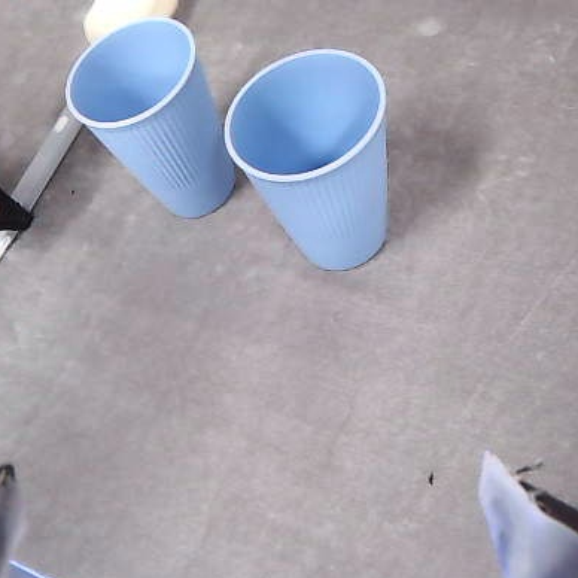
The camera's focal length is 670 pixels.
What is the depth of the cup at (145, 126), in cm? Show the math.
True size ≈ 7.1 cm
Edge pixels: (100, 141), (213, 104)
Apparent size = √((213 − 100)² + (141 − 104)²) = 119 px
Distance from the camera = focal length × true size / apparent size = 670 × 7.1 / 119 = 40.0 cm
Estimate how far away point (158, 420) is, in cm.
41.8
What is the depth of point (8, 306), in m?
0.497
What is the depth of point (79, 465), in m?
0.422
